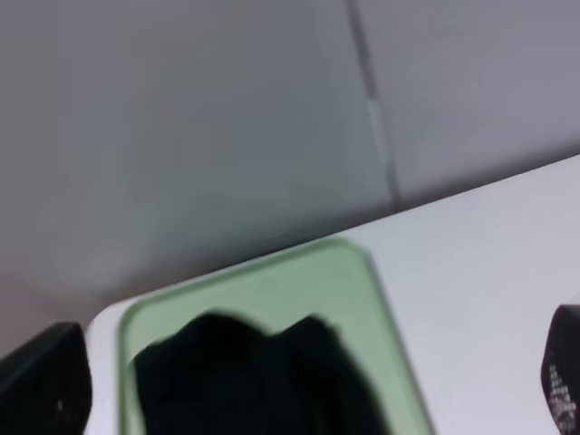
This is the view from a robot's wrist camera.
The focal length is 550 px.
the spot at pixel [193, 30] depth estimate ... 14.3 in
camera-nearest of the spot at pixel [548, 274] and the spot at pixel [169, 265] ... the spot at pixel [548, 274]
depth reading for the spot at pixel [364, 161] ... 19.6 in
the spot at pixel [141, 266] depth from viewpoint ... 21.6 in
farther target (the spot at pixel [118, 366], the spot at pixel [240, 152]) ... the spot at pixel [118, 366]
